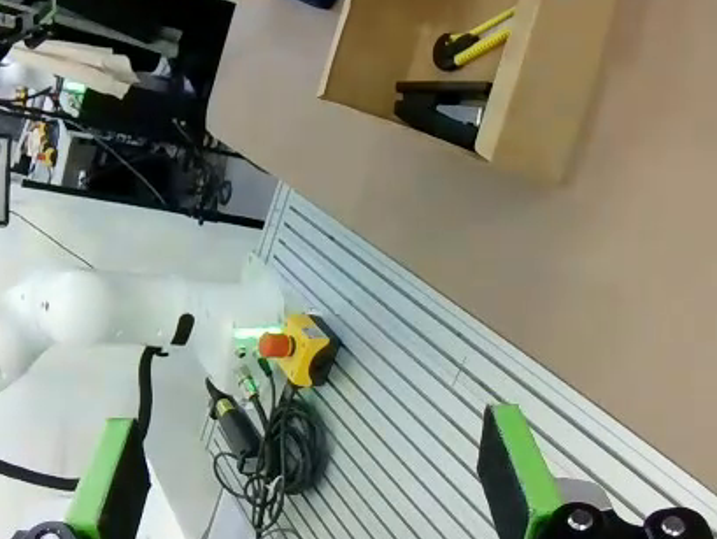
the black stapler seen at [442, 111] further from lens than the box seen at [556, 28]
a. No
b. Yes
b. Yes
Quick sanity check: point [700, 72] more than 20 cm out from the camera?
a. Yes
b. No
a. Yes
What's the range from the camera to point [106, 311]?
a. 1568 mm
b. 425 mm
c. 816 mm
c. 816 mm
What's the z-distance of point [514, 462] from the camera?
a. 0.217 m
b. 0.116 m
b. 0.116 m
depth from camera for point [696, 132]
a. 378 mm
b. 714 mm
a. 378 mm
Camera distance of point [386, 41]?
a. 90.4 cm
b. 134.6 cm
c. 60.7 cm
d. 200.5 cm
c. 60.7 cm
